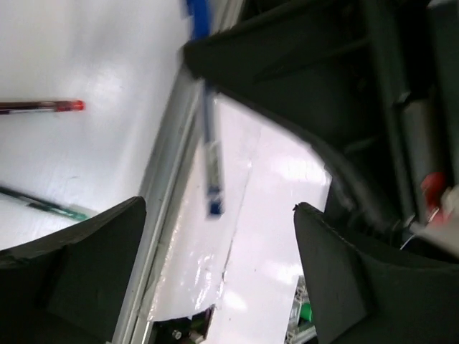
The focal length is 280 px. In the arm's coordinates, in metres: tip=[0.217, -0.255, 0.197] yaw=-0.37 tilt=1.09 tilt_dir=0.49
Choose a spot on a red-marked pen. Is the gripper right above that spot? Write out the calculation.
Red-marked pen: pixel (8, 107)
Spot straight below the gripper: (69, 173)
Error right in the picture ≈ -0.045 m
Error up in the picture ≈ 0.057 m
Picture right, in the arm's axes = (cos(yaw), sin(yaw)) = (cos(-0.37), sin(-0.37)) = (0.932, -0.362)
Picture up, in the arm's axes = (-sin(yaw), cos(yaw)) = (0.362, 0.932)
Move = error right × picture right + error up × picture up = -0.045 × (0.932, -0.362) + 0.057 × (0.362, 0.932) = (-0.021, 0.069) m
Target = tip + move = (0.217, -0.255) + (-0.021, 0.069) = (0.196, -0.186) m
Distance to move = √((-0.021)² + 0.069²) = 0.072 m
Lined up (within 0.02 m)? 0.072 ≥ 0.02, so no
